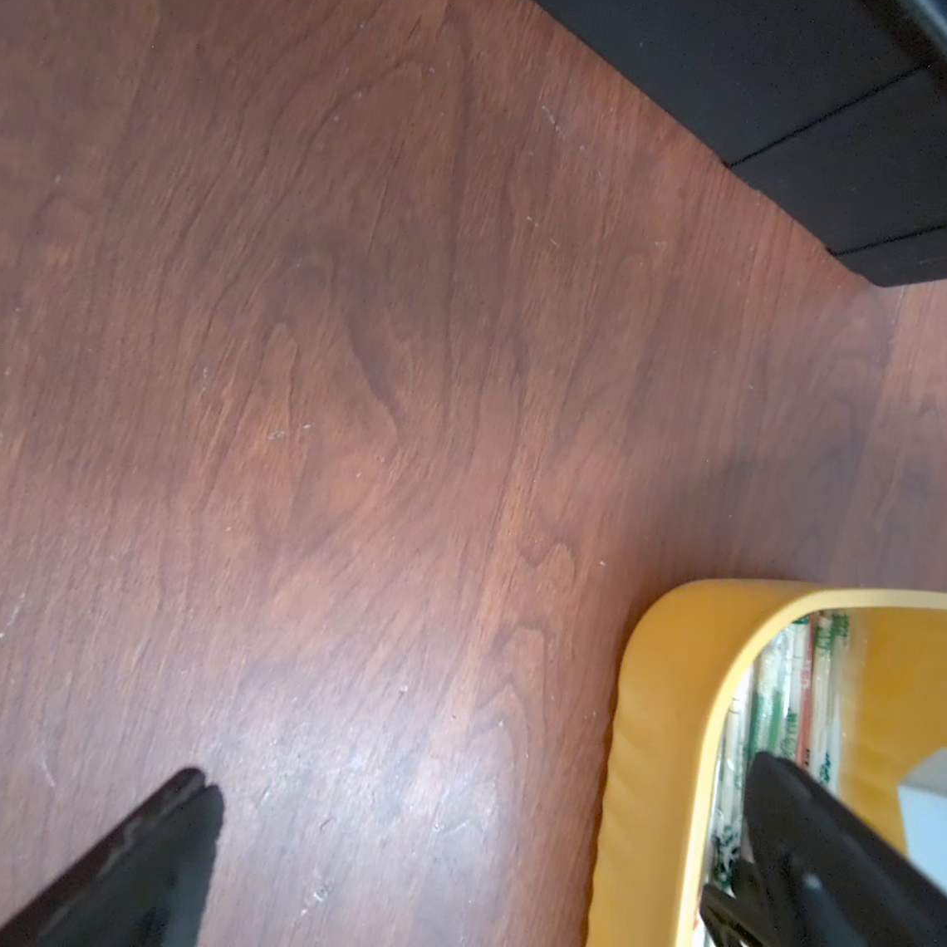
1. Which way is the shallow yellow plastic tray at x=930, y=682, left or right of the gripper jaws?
right
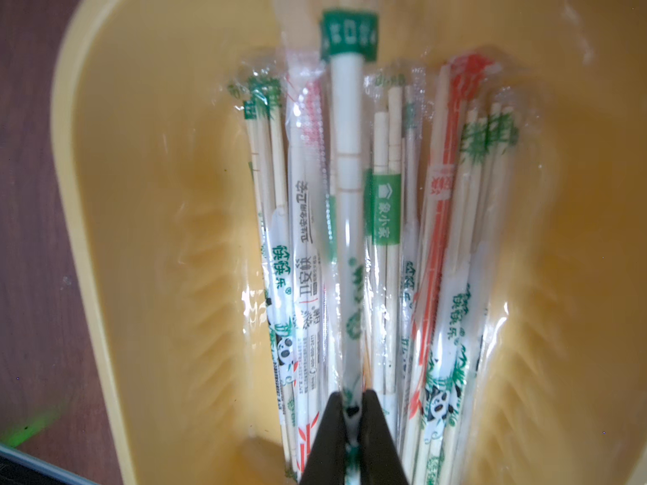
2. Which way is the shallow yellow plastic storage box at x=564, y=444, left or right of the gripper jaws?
right
